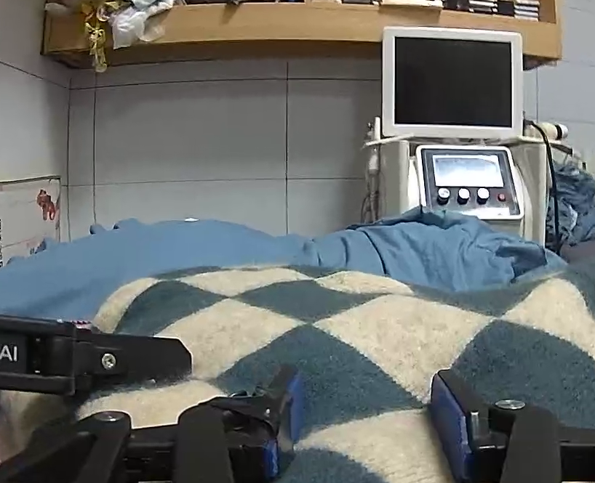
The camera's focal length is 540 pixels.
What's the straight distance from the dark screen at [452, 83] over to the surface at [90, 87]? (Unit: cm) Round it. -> The straight-line distance between the dark screen at [452, 83] and the surface at [90, 87] is 97 cm.
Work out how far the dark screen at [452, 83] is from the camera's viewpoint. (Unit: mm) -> The distance from the camera to the dark screen at [452, 83] is 1250 mm.
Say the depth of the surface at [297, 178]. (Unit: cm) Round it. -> In camera coordinates, the surface at [297, 178] has a depth of 152 cm.
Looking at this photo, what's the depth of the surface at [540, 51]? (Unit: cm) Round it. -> The camera sees the surface at [540, 51] at a depth of 130 cm.
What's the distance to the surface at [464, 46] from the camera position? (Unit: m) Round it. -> The depth of the surface at [464, 46] is 1.23 m.
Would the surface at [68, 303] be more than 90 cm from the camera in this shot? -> No
